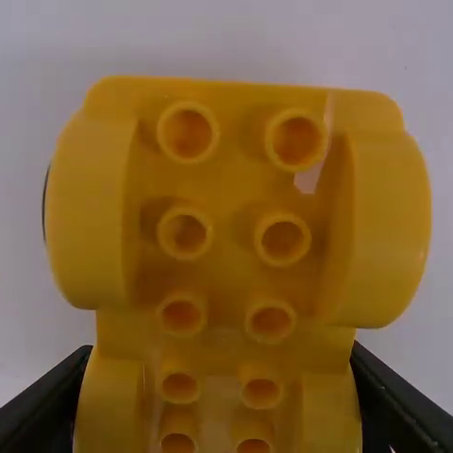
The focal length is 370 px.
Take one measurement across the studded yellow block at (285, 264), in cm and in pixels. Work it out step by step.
True size ≈ 6.0 cm
Opposite edges: (51, 264), (425, 264)
Size in the image = 425 - 51 = 374 px
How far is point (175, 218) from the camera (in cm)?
6.4
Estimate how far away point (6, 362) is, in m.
0.129
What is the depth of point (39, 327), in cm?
12.4
